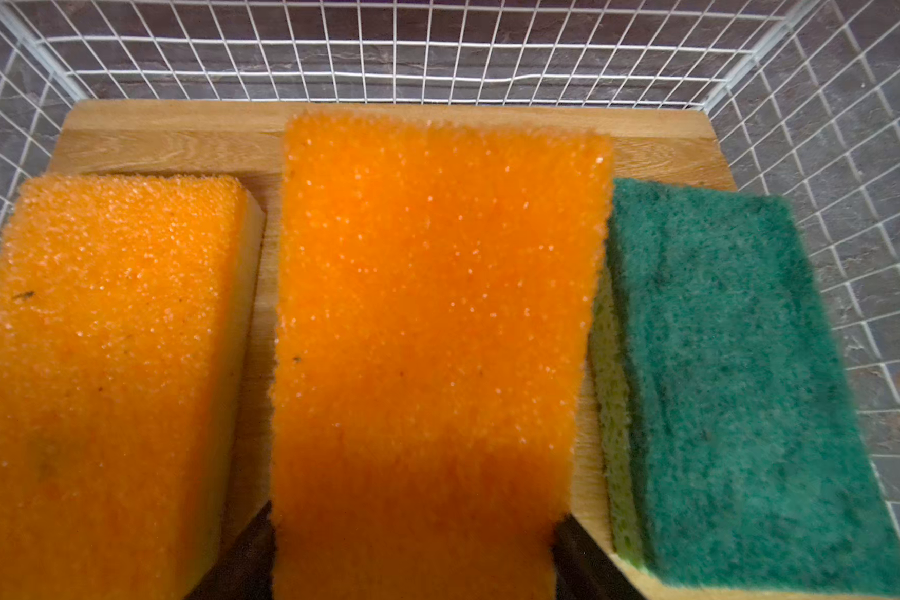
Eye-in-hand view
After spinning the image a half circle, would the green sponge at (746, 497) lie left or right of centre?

left

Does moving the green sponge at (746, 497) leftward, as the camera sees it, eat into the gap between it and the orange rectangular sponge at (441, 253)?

yes

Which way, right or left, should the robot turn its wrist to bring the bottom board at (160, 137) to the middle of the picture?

left

